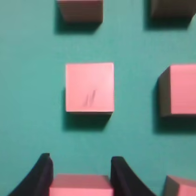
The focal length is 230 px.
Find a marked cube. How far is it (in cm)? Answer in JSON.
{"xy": [89, 88], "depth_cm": 14.5}
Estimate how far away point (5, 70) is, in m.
0.188
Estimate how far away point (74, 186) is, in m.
0.107
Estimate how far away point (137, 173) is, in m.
0.170
